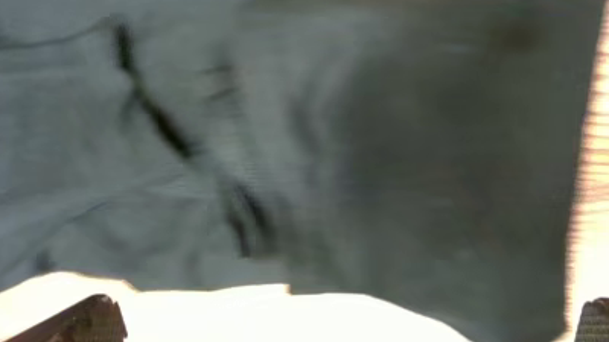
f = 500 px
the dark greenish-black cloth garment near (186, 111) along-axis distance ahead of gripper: 17.2cm
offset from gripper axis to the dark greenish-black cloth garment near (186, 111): left: 8.7cm, down: 2.3cm
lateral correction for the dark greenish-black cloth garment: left
